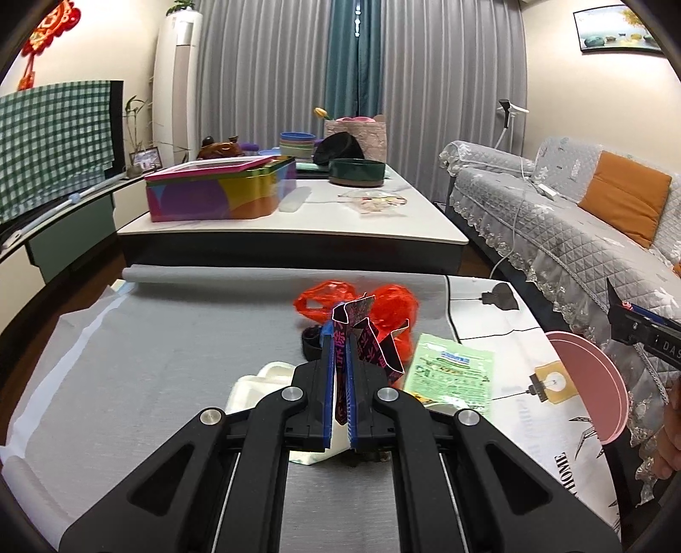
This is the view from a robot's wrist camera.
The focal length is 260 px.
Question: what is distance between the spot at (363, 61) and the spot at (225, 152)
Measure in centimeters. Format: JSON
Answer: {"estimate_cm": 188.5}

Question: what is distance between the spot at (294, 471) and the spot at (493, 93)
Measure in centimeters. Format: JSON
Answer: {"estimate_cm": 264.1}

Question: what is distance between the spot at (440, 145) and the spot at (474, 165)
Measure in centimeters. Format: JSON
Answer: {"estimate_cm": 58.2}

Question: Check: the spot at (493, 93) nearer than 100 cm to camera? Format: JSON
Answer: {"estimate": false}

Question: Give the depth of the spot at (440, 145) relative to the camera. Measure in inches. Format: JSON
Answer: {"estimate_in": 74.7}

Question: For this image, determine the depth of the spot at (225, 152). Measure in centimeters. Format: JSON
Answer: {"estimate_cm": 45.4}

